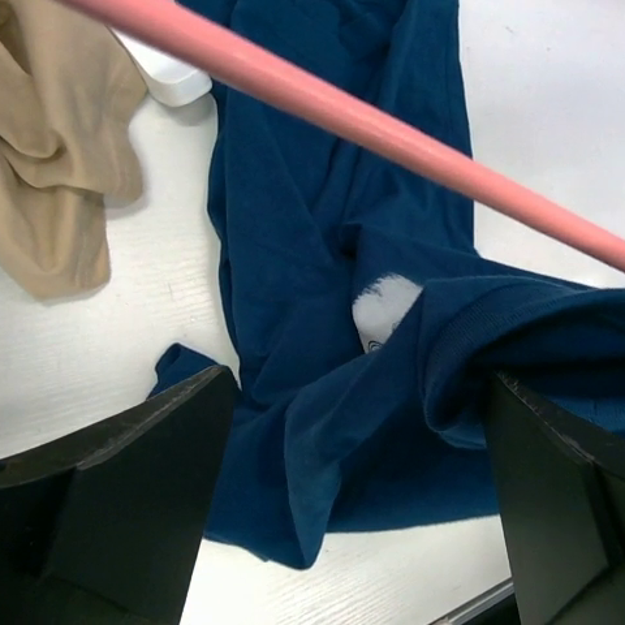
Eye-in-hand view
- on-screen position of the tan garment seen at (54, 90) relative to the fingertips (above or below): above
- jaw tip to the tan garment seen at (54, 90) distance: 21.0 cm
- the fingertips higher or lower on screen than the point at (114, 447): higher
